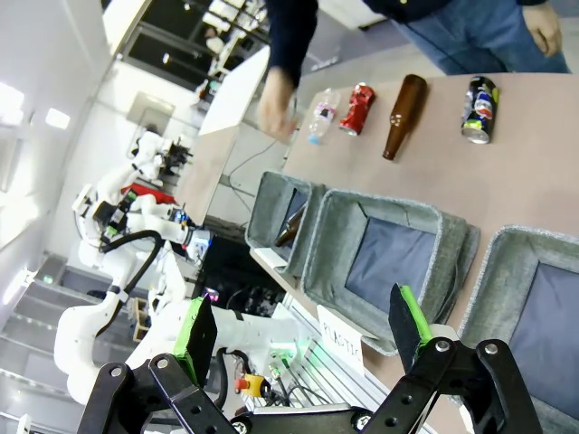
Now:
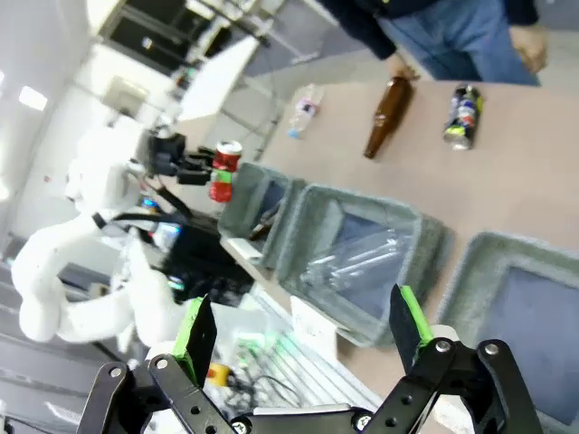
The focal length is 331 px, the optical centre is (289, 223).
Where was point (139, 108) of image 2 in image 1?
[166, 124]
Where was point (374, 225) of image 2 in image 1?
[398, 228]
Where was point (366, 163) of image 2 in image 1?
[386, 164]
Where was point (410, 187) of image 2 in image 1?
[432, 186]
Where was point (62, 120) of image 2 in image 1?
[89, 140]
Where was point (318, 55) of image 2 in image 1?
[337, 60]
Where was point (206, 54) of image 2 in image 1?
[226, 66]
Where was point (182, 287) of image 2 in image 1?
[218, 299]
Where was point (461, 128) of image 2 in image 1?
[478, 122]
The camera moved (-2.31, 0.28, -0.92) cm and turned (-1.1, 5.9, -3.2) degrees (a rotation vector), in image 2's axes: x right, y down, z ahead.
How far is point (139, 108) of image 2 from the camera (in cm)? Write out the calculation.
In image 1: (166, 124)
Lens distortion: too large to triangulate
Depth ≈ 471.7 cm
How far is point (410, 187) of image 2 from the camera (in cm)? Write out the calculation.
In image 1: (432, 186)
Lens distortion: too large to triangulate
Depth ≈ 59.7 cm
